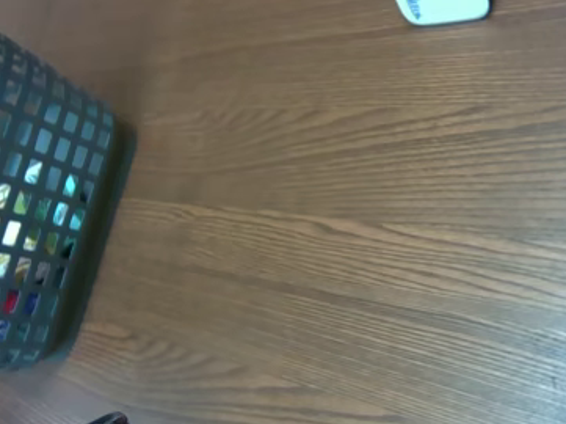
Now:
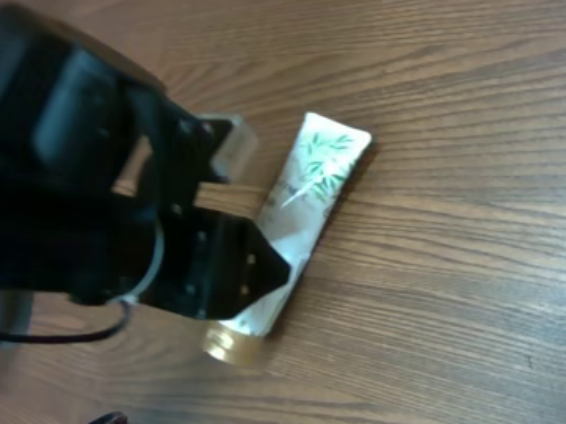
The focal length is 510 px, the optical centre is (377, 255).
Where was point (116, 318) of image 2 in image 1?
[161, 328]
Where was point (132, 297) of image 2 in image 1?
moved
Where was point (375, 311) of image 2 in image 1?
[412, 331]
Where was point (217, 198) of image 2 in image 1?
[272, 224]
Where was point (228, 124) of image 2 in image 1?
moved
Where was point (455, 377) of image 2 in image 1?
[483, 394]
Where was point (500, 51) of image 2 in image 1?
[538, 114]
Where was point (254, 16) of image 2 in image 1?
[322, 73]
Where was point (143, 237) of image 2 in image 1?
moved
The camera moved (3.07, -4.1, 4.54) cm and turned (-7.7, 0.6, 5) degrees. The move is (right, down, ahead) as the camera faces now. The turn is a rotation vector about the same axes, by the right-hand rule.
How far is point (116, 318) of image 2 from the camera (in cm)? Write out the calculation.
Match in image 1: (161, 328)
Lens distortion: small
Corrected for the turn = (161, 328) rotated by (7.7, -0.6, -5) degrees = (162, 278)
Parallax in x = 162 - 116 = 46 px
Pixels from centre = 162 - 377 = -215 px
Depth = (focal length · move right - pixels from centre · move ahead) / parallax = (510 · 3.07 - (-215) · 4.54) / 46 = (1565.7 - (-976.1)) / 46 = 2541.8 / 46 = 55.3 cm
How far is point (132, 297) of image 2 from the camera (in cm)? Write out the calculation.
Match in image 1: it moved, so can't triangulate
Estimated depth ≈ 28.8 cm
